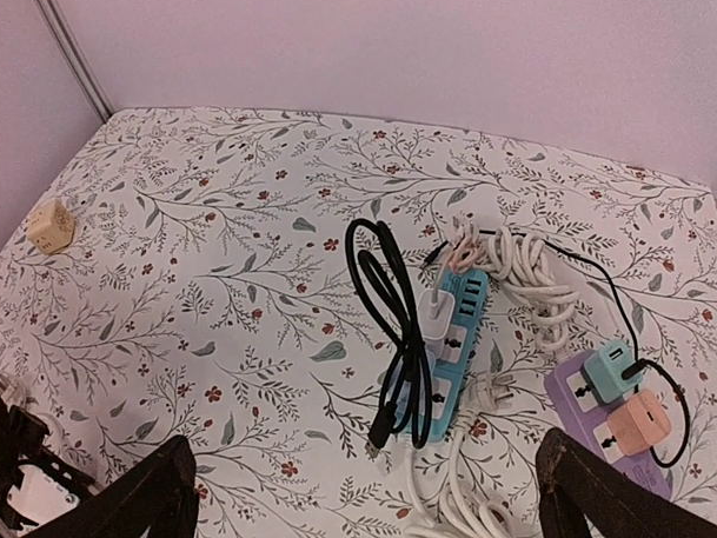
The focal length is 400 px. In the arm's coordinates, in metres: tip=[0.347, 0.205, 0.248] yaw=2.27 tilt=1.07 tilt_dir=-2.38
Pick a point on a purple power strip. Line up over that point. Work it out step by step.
Purple power strip: at (639, 467)
Spot straight below the gripper: (401, 492)
Error right in the image ≈ 0.194 m
Error up in the image ≈ -0.015 m (as if seen from straight overhead; perspective puts the point's pixel above the landing spot)
Image right, in the arm's axes = (cos(yaw), sin(yaw)) = (cos(2.27), sin(2.27)) = (-0.644, 0.765)
Image up, in the arm's axes = (-sin(yaw), cos(yaw)) = (-0.765, -0.644)
Move = error right × image right + error up × image up = 0.194 × (-0.644, 0.765) + (-0.015) × (-0.765, -0.644) = (-0.113, 0.158) m
Goal = tip + move = (0.347, 0.205) + (-0.113, 0.158) = (0.234, 0.363) m
Distance to move = √((-0.113)² + 0.158²) = 0.194 m
Lined up already (within 0.02 m)? 0.194 ≥ 0.02, so no
